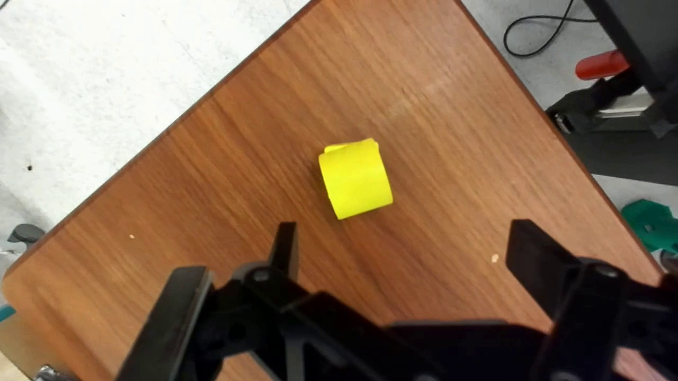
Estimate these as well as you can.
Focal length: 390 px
To grasp the yellow block, the gripper must open about 1.2 in.
Going straight from the desk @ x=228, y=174 to the yellow block @ x=356, y=179 covers 3.6 in.
